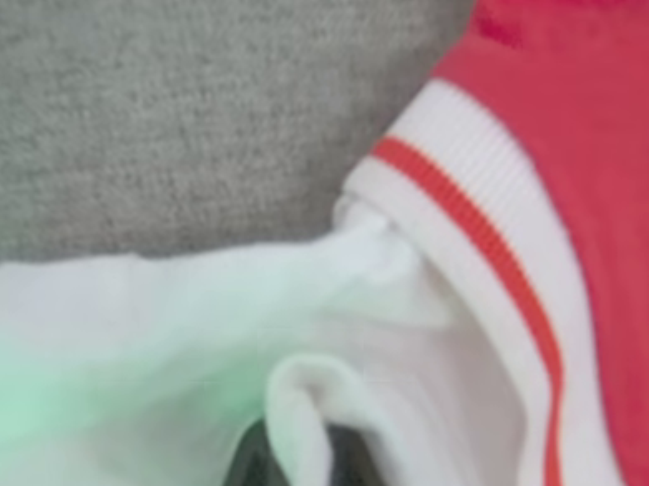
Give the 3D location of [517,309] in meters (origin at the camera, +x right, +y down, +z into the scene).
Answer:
(0.023, 0.008, 0.096)

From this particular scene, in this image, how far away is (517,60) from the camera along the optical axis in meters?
0.106

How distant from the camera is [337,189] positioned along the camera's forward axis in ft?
0.360

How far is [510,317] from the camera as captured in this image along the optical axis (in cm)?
9.6

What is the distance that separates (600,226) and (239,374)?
4.8cm

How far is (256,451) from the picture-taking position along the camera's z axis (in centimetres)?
8.6

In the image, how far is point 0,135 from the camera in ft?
0.341

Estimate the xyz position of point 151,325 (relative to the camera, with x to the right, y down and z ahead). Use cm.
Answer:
(-1.9, 0.9, 9.0)

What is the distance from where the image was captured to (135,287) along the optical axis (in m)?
0.091

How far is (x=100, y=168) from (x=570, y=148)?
0.194ft

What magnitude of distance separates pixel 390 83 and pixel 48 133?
0.046 meters

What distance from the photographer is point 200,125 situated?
0.356 ft

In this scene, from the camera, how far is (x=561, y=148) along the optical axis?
102 mm

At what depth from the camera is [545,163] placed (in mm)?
100

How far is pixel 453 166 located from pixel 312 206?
0.067 ft

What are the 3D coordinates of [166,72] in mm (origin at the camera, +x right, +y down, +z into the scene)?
(-21, -22, 109)

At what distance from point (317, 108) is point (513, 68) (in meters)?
0.026

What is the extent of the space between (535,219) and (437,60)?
0.030 m
